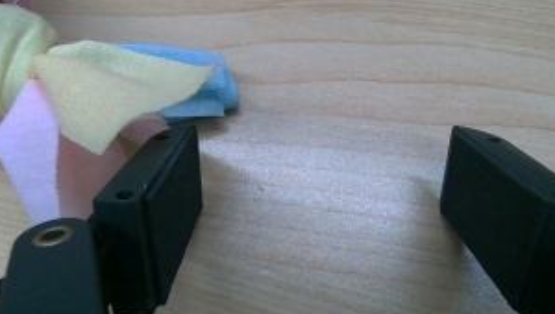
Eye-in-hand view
depth margin the point at (435, 311) over the point at (113, 250) - 1 in
depth margin the point at (337, 211) over the cloth strips @ (74, 85) - 1 in
the point at (160, 255) depth from viewpoint - 3 in
camera depth of the point at (54, 189) - 3 in
the point at (37, 61) depth from viewpoint - 4 in
